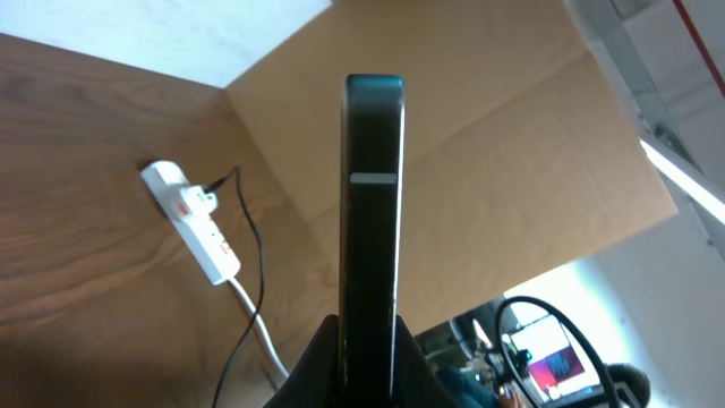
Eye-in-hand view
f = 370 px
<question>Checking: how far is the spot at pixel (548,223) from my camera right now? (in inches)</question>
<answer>Its depth is about 34.9 inches.</answer>
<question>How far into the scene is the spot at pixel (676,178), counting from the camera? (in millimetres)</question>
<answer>Close to 3027 millimetres.</answer>
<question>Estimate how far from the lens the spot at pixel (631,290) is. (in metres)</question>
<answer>I'd say 3.477 metres.</answer>
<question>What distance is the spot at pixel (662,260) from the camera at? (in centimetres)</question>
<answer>Somewhere near 339.0 centimetres.</answer>
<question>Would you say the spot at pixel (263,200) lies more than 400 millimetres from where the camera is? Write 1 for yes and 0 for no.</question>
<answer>1</answer>
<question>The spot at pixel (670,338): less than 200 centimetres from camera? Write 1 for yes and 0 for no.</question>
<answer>0</answer>
